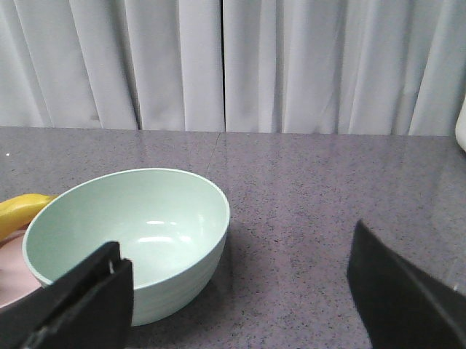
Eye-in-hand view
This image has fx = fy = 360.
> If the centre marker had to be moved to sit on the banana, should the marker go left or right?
left
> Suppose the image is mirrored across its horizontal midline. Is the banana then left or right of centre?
left
